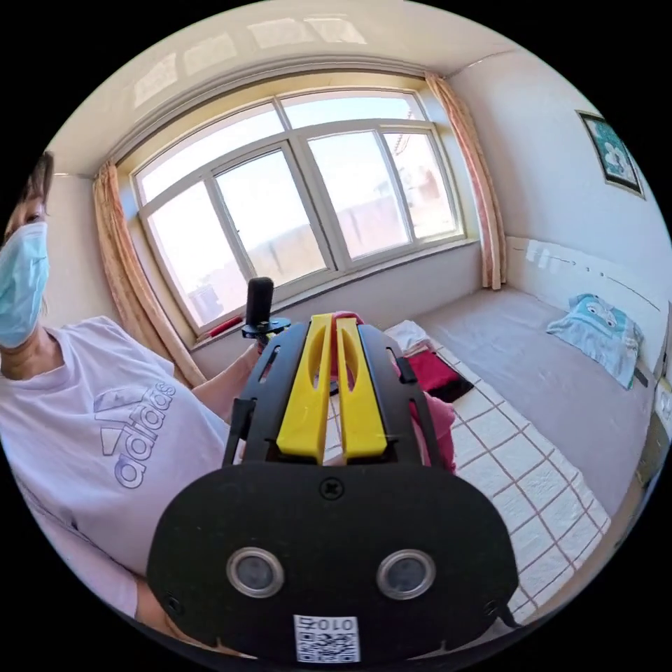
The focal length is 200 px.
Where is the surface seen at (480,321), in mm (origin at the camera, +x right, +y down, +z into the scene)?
(1171, -175, 1367)

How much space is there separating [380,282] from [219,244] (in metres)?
1.481

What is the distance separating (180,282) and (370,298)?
182.5 centimetres

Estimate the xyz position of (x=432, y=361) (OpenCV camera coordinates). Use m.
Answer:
(0.559, 0.109, 1.088)

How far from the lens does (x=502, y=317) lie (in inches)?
50.78

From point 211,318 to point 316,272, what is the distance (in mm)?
1135

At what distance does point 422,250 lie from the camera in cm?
170.3

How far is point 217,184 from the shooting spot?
3.914 ft

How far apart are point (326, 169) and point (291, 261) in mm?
916

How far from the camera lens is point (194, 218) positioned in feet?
4.220

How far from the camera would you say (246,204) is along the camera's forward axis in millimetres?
1356

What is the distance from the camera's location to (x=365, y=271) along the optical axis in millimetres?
1634

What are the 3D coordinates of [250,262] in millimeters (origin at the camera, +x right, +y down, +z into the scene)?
(-779, -713, 1575)

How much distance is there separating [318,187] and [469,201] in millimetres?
1610

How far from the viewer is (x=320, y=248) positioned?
64.34 inches

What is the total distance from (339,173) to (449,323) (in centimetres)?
165.0

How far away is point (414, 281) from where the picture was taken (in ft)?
5.481

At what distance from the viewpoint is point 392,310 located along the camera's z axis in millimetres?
1757
